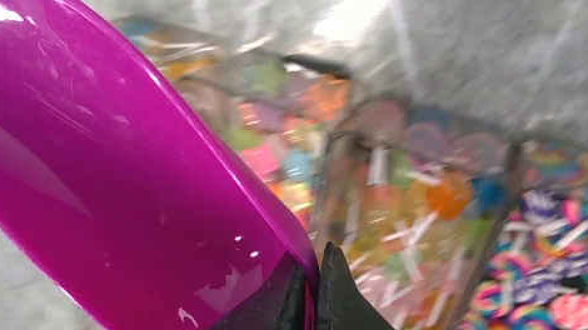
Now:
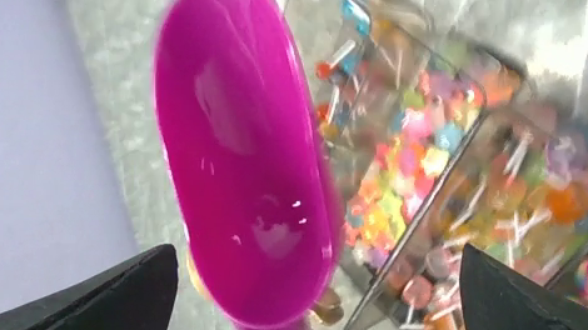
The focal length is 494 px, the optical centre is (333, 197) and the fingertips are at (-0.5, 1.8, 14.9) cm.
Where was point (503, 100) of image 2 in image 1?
[337, 107]
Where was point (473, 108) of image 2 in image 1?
[311, 127]
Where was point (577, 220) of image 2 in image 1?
[463, 208]
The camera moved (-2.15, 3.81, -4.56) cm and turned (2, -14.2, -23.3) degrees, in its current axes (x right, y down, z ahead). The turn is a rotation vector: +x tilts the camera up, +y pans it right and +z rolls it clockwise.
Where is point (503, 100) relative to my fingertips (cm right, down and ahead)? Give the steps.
In image 1: (337, 107)
Lens distortion: small
Without the rotation = (337, 107) rotated by (-2, 14.2, 23.3) degrees = (492, 155)
Shift in y = 155 - 100 = 55 px
Pixels from centre = 155 - 197 = -42 px
Depth = (focal length × move down - pixels from centre × move ahead) / shift = (494 × 3.81 - (-42) × (-4.56)) / 55 = (1882.14 - 191.52) / 55 = 1690.62 / 55 = 30.7 cm
Right of the camera = (x - centre x) × depth / focal length = (503 - 333) × 30.7 / 494 = 10.6 cm
Down from the camera = (y - centre y) × depth / focal length = (100 - 197) × 30.7 / 494 = -6.0 cm
Offset = (right, down, depth) - fingertips = (10.6, -6.0, 30.7) - (-0.5, 1.8, 14.9) = (11.1, -7.8, 15.8) cm
Would the fingertips close on that exact spot? no
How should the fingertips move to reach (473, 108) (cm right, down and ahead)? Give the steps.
In image 1: (311, 127)
Lens distortion: small
Without the rotation = (311, 127) rotated by (-2, 14.2, 23.3) degrees = (458, 165)
Shift in y = 165 - 108 = 57 px
Pixels from centre = 165 - 197 = -32 px
Depth = (focal length × move down - pixels from centre × move ahead) / shift = (494 × 3.81 - (-32) × (-4.56)) / 57 = (1882.14 - 145.92) / 57 = 1736.22 / 57 = 30.5 cm
Right of the camera = (x - centre x) × depth / focal length = (473 - 333) × 30.5 / 494 = 8.6 cm
Down from the camera = (y - centre y) × depth / focal length = (108 - 197) × 30.5 / 494 = -5.5 cm
Offset = (right, down, depth) - fingertips = (8.6, -5.5, 30.5) - (-0.5, 1.8, 14.9) = (9.1, -7.3, 15.6) cm
Would the fingertips close on that exact spot? no
